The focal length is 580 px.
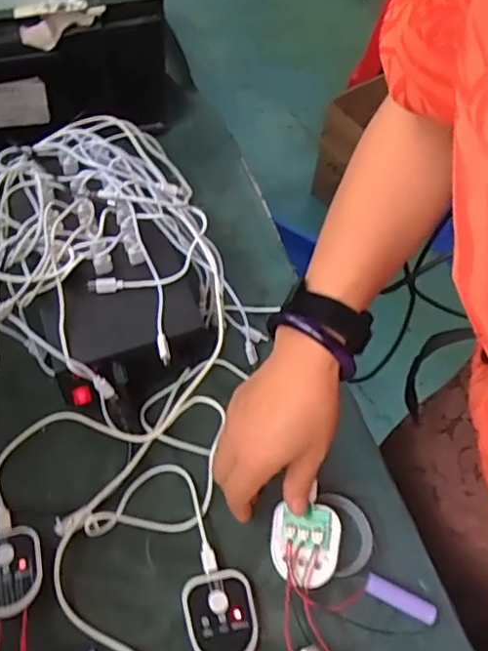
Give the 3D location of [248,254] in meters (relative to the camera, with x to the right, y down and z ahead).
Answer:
(0.002, -0.075, 0.607)

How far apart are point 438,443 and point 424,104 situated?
322 mm

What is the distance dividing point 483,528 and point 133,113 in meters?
0.548

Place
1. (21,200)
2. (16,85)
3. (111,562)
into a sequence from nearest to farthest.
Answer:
1. (111,562)
2. (21,200)
3. (16,85)

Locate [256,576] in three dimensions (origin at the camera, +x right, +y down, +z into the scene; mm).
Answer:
(7, 190, 459)

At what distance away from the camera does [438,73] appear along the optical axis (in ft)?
1.057

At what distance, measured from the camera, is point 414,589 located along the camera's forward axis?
46.6cm

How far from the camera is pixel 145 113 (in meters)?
0.664

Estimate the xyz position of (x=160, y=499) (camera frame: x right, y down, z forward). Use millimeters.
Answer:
(-69, 140, 474)

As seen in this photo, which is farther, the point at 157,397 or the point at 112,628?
the point at 157,397

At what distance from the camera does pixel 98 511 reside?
0.442 meters

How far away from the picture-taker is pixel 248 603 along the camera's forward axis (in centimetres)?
43.8

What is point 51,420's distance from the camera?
0.482 meters

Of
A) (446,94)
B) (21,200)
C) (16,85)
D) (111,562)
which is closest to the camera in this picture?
(446,94)

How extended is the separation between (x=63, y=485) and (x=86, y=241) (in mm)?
204

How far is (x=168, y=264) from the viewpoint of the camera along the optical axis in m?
0.497

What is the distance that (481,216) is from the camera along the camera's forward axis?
0.249 meters

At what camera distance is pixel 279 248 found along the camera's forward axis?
0.618 m

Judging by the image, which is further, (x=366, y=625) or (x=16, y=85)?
(x=16, y=85)

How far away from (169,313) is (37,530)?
7.74 inches

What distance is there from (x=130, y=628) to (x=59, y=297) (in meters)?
0.251

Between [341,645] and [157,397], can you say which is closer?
[341,645]

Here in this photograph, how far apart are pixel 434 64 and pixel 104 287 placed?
288 mm
